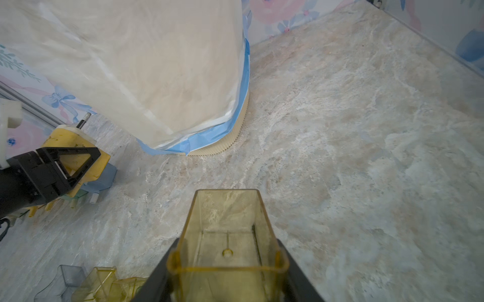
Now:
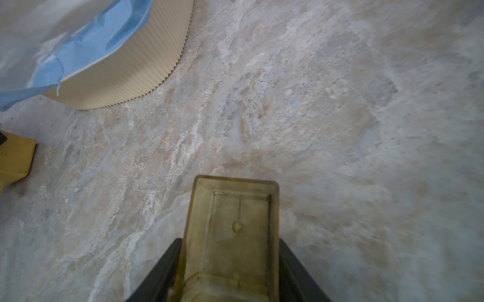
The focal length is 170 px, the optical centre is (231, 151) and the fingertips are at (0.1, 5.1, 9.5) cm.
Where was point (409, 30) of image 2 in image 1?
[351, 156]
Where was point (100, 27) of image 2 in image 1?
[211, 131]
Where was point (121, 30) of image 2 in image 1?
[219, 134]
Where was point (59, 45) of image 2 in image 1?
[191, 135]
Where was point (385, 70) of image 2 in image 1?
[337, 173]
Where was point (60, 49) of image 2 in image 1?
[191, 137]
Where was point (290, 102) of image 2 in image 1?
[292, 178]
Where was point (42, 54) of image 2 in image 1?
[184, 138]
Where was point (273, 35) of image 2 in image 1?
[288, 140]
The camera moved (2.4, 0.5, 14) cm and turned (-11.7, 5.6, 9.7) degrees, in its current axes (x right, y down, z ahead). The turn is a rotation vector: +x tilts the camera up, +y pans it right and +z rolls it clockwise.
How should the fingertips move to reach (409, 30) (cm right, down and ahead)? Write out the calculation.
In image 1: (351, 156)
Lens distortion: small
With the camera's turn undone = (351, 156) rotated by (11.7, -5.6, -9.7) degrees = (327, 103)
Disparity in x = 327 - 409 = -82 px
Pixels from centre = 327 - 231 = 96 px
Depth = (focal length * move right - pixels from centre * move ahead) / disparity = (170 * 2.4 - 96 * 14) / (-82) = (408 - 1344) / (-82) = -936 / (-82) = 11.4 cm
Right of the camera ≈ 12.0 cm
Down from the camera ≈ -7.6 cm
Offset = (right, down, depth) - fingertips = (12.0, -7.6, 11.4) - (0.1, 5.1, 9.5) = (11.9, -12.7, 1.9) cm
Between the fingers? no
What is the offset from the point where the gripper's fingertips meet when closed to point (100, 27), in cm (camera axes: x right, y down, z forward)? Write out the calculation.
In image 1: (211, 131)
Lens distortion: small
With the camera's turn undone = (211, 131) rotated by (11.7, -5.6, -9.7) degrees = (186, 99)
Disparity in x = 186 - 100 = 86 px
Pixels from centre = 186 - 231 = -45 px
Depth = (focal length * move right - pixels from centre * move ahead) / disparity = (170 * 2.4 - (-45) * 14) / 86 = (408 - (-630)) / 86 = 1038 / 86 = 12.1 cm
Right of the camera ≈ -9.3 cm
Down from the camera ≈ -8.3 cm
Offset = (right, down, depth) - fingertips = (-9.3, -8.3, 12.1) - (0.1, 5.1, 9.5) = (-9.4, -13.4, 2.6) cm
Between the fingers? no
